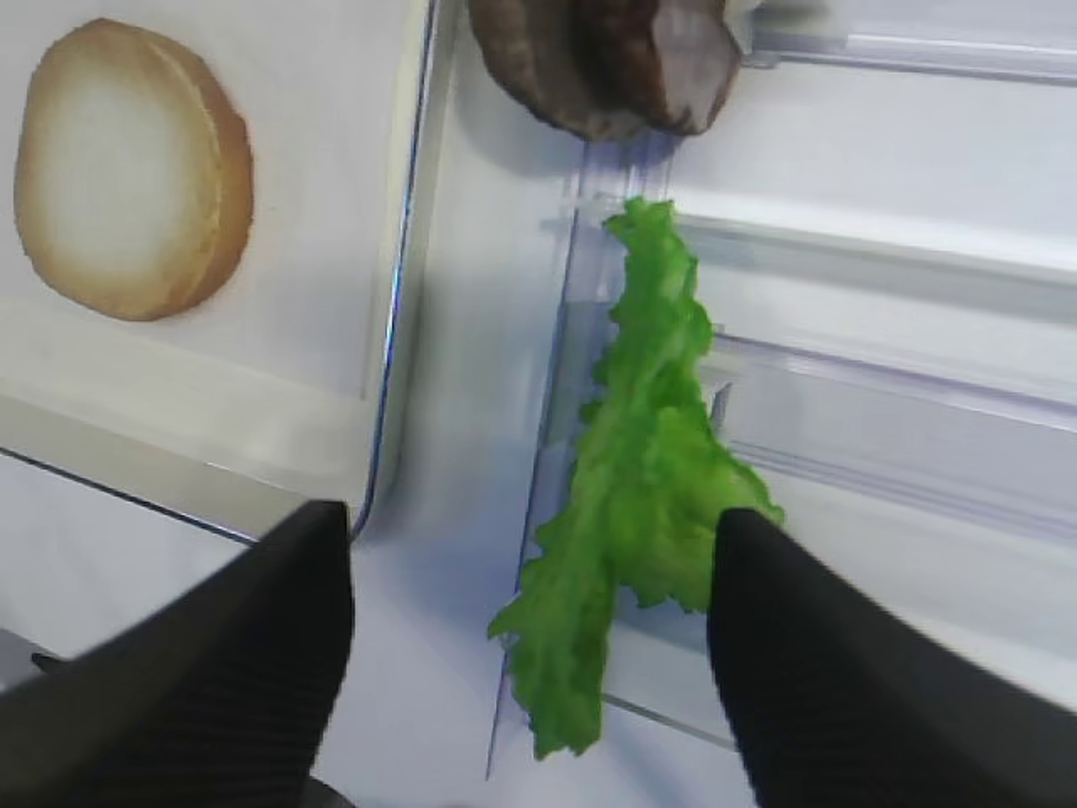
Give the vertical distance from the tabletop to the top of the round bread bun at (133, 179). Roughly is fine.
2 centimeters
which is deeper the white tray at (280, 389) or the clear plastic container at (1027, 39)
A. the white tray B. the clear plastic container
A
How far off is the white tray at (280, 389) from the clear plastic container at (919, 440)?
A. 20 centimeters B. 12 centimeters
A
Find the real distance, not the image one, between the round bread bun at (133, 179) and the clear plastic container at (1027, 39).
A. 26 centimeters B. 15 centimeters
A
